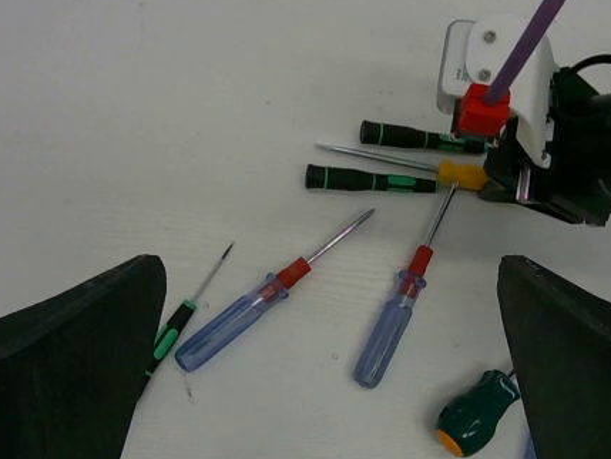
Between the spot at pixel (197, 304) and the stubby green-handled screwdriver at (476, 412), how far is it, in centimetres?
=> 19.3 cm
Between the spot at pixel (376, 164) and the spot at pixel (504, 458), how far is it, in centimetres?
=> 22.0 cm
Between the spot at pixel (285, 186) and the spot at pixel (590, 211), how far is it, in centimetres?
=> 20.0 cm
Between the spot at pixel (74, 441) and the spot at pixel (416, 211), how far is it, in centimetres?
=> 32.2 cm
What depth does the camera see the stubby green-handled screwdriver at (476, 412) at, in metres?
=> 0.347 m
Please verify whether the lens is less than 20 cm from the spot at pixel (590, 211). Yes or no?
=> No
